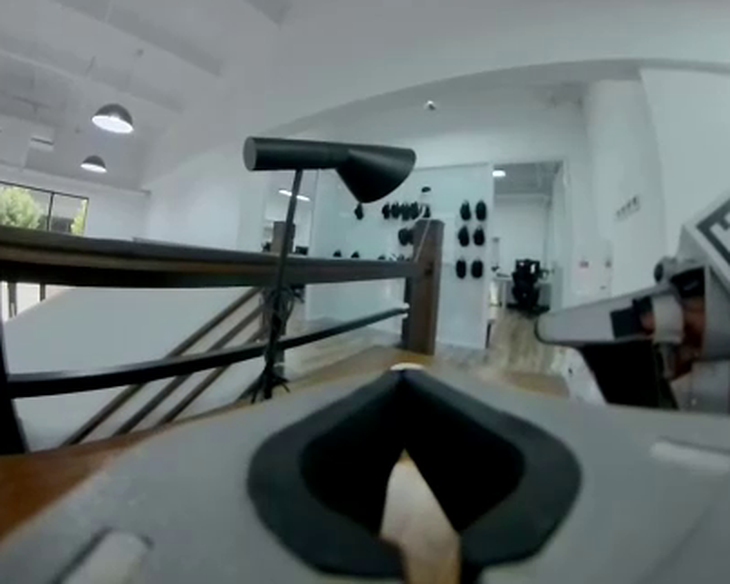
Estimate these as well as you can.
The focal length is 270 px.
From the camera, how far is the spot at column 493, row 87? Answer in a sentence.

It's 133 centimeters away.

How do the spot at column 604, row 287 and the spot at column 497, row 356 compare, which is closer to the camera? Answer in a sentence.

The spot at column 604, row 287 is in front.

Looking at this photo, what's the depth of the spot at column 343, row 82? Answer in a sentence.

It's roughly 179 centimeters from the lens.

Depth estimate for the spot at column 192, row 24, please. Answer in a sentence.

It's roughly 213 centimeters from the lens.

